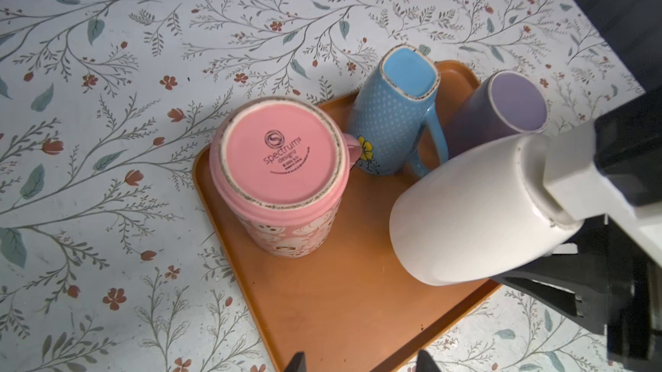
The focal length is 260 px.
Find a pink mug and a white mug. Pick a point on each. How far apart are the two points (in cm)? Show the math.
Pink mug: pixel (279, 169), depth ~ 16.0 cm
White mug: pixel (469, 216), depth ~ 14.1 cm
Difference across the image ~ 11.4 cm
Depth difference = 16.0 - 14.1 = 1.9 cm
Distance = sqrt(difference across the image**2 + depth difference**2) = sqrt(11.4**2 + 1.9**2) = 11.6 cm
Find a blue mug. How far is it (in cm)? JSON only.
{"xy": [393, 117], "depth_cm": 22.5}
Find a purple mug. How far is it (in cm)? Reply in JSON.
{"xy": [505, 105], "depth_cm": 25.7}
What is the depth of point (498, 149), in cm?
13.6
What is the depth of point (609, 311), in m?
0.151
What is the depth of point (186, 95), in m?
0.281
